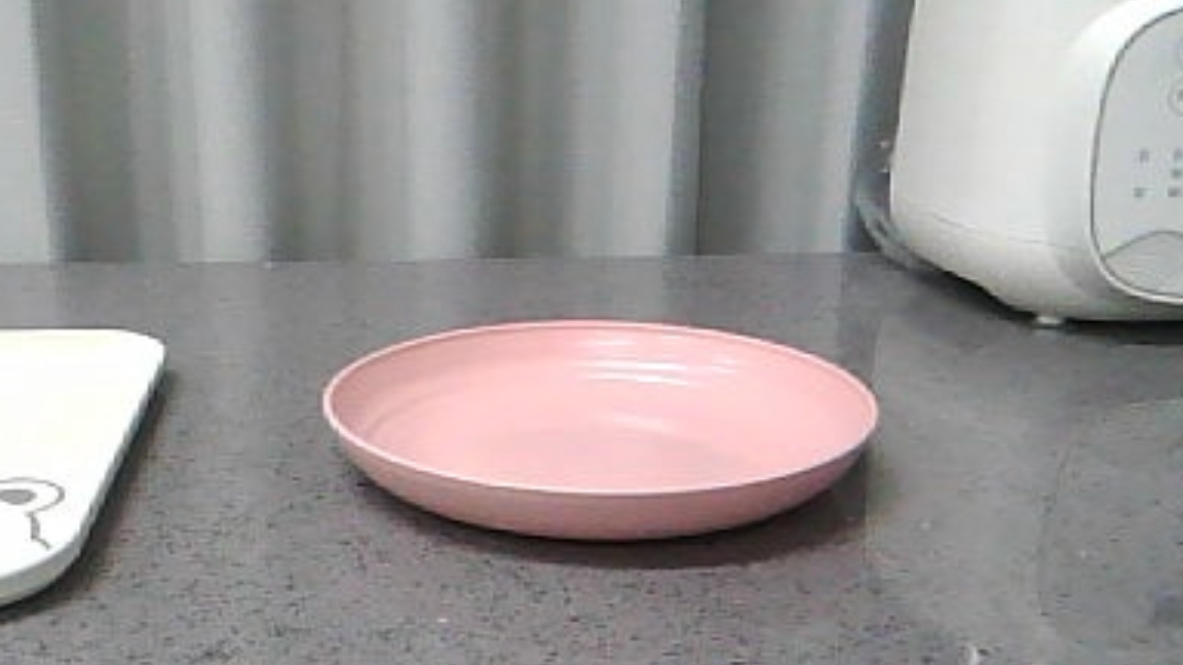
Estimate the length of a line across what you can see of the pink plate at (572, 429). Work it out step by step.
Physical span ≈ 18.8 cm
Endpoints: (334, 429), (873, 429)
Span in the image = 873 − 334 = 539 px
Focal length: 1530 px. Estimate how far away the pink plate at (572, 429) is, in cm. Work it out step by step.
Depth = focal length × physical span ÷ span in the image = 1530 × 18.8 ÷ 539 = 53.4 cm
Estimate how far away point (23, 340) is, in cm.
68.6
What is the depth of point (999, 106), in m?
0.71
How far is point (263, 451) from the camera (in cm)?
58.8
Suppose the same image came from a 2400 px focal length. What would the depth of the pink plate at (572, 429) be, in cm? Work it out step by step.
Depth = focal length × physical span ÷ span in the image = 2400 × 18.8 ÷ 539 = 83.7 cm
